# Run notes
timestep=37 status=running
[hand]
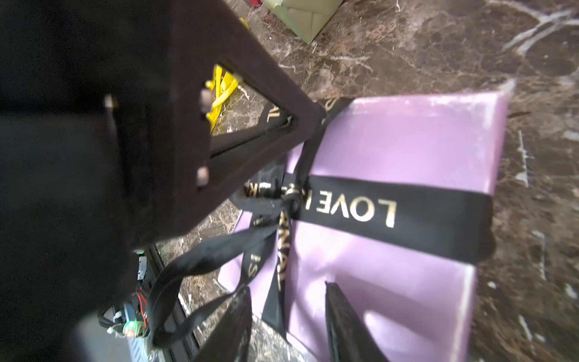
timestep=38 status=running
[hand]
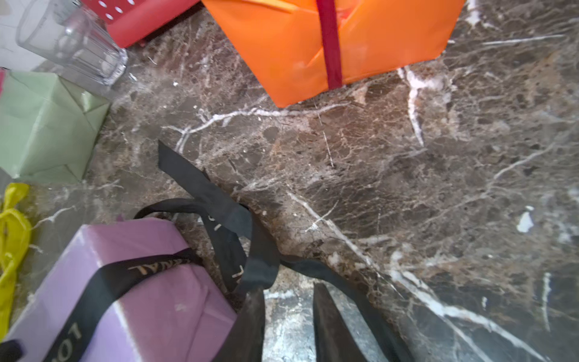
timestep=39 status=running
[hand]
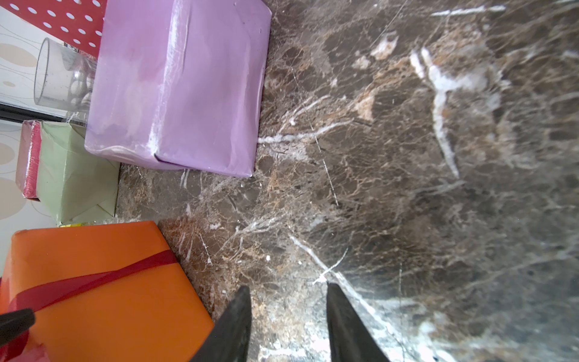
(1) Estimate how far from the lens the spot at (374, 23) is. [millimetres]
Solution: Roughly 131 millimeters.
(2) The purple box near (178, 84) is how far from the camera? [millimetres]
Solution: The camera is 117 millimeters from the purple box near (178, 84).
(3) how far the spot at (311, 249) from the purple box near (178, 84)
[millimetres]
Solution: That's roughly 128 millimeters.
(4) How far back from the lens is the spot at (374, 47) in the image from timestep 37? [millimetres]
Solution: About 206 millimeters from the camera.
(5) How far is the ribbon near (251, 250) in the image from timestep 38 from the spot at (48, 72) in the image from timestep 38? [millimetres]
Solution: Roughly 364 millimeters in a straight line.
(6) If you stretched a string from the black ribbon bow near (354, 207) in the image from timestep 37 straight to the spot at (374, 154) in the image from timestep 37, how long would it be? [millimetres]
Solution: Approximately 26 millimeters.
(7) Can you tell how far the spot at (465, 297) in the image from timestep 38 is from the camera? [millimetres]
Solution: 120 millimeters, roughly.
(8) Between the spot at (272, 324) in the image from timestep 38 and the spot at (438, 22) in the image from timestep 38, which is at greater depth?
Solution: Farther: the spot at (272, 324) in the image from timestep 38
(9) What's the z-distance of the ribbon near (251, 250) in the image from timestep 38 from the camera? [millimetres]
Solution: The ribbon near (251, 250) in the image from timestep 38 sits about 136 millimeters away.
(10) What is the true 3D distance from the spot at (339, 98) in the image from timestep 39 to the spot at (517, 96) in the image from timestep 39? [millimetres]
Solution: My estimate is 87 millimeters.
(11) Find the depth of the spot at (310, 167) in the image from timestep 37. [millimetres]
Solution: Around 118 millimeters.
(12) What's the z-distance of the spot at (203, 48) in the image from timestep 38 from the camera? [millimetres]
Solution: It's 262 millimeters away.
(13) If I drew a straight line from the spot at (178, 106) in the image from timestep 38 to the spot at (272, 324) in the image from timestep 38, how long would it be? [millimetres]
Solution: 248 millimeters
